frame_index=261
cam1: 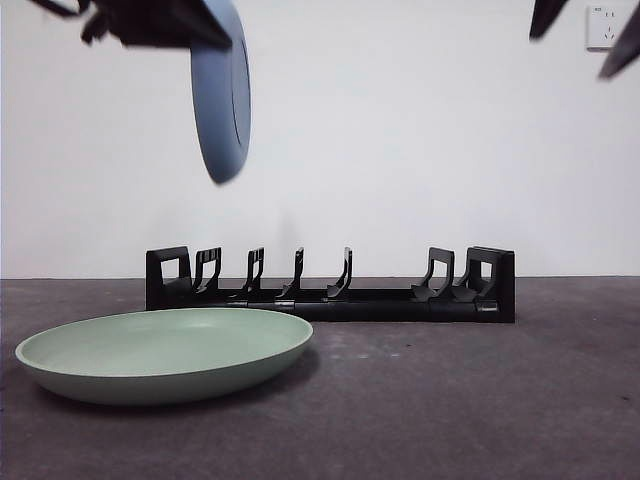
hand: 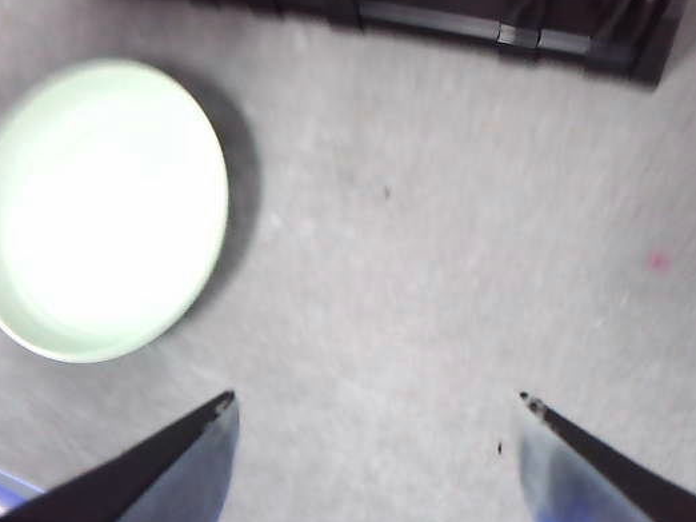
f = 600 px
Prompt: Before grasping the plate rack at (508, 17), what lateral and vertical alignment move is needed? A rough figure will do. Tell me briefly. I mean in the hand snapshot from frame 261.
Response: About 72 mm right and 93 mm up.

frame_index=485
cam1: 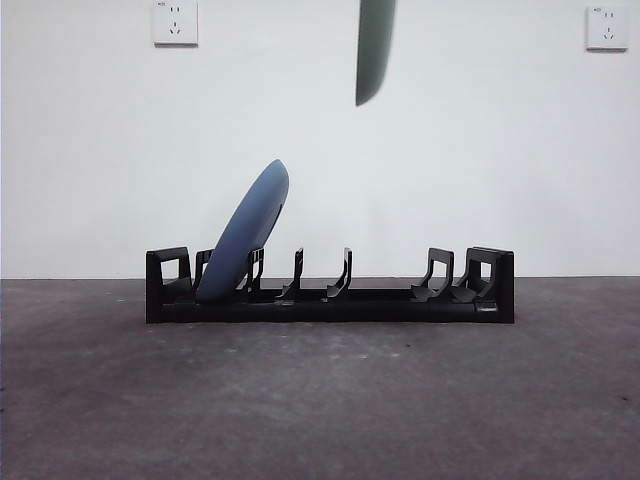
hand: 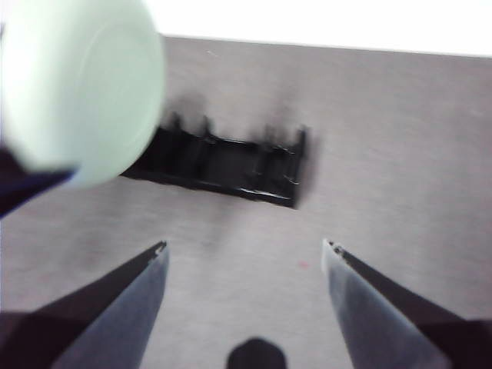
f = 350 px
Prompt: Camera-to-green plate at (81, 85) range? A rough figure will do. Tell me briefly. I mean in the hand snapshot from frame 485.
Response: I'd say 277 mm.

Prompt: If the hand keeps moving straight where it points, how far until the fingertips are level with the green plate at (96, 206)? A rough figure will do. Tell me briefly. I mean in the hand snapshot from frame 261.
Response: The green plate at (96, 206): 299 mm.

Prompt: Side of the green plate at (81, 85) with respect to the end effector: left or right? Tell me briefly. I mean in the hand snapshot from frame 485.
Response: Left for the green plate at (81, 85).

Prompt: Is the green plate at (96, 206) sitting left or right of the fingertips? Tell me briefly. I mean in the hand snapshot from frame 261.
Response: I'd say left.

